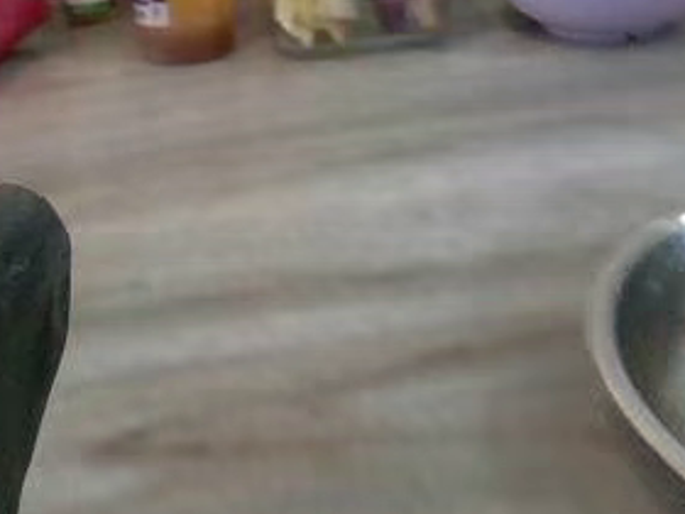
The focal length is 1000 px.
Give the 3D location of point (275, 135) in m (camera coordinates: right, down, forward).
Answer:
(-0.030, -0.054, 0.431)

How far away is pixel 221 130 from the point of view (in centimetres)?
44.1

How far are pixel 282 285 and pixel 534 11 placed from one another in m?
0.249

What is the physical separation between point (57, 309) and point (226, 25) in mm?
443

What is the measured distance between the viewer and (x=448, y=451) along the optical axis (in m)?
0.248

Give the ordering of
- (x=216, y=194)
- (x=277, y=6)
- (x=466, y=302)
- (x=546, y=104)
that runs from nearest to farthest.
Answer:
(x=466, y=302)
(x=216, y=194)
(x=546, y=104)
(x=277, y=6)

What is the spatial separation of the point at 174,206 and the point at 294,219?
0.049 m

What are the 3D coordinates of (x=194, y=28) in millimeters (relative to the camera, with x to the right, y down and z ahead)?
(-78, -121, 512)

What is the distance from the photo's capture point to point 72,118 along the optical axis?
18.38 inches

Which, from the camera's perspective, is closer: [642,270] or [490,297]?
[642,270]

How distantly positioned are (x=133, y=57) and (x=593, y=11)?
0.804ft

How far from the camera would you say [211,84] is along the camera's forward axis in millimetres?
495

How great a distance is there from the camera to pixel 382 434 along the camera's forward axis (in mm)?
256

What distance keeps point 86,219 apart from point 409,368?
0.515ft

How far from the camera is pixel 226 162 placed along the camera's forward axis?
16.20 inches

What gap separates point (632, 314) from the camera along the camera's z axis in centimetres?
24.8

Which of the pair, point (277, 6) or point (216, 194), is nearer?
point (216, 194)

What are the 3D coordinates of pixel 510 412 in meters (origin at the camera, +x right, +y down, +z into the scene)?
(0.043, 0.039, 0.259)

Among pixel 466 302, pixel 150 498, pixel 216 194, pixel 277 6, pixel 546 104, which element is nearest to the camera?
pixel 150 498

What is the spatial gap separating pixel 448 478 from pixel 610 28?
320mm

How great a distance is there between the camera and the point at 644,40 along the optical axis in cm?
50.2

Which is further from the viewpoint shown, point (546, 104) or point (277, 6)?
point (277, 6)

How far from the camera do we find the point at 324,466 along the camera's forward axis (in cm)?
24.8
